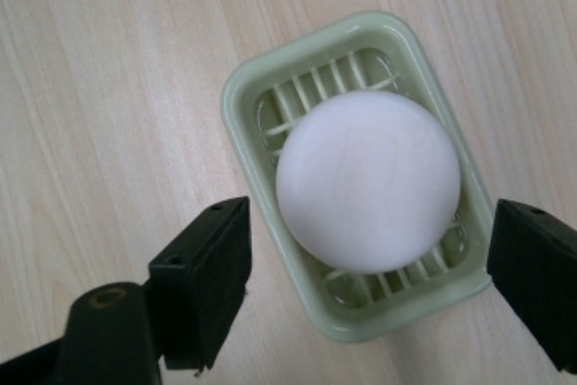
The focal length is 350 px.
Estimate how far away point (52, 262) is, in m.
0.172
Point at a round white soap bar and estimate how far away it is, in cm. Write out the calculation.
Pixel: (367, 186)
Endpoints: (278, 182), (459, 182)
Size in pixels = 459 − 278 = 181 px
True size ≈ 6.1 cm
Distance from the camera = focal length × true size / size in pixels = 350 × 6.1 / 181 = 11.8 cm
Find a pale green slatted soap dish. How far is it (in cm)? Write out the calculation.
Pixel: (287, 72)
Endpoints: (301, 39), (424, 315)
Size in pixels = √((424 − 301)² + (315 − 39)²) = 302 px
True size ≈ 11.9 cm
Distance from the camera = focal length × true size / size in pixels = 350 × 11.9 / 302 = 13.8 cm
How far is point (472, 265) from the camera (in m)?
0.142
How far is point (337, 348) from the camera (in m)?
0.170
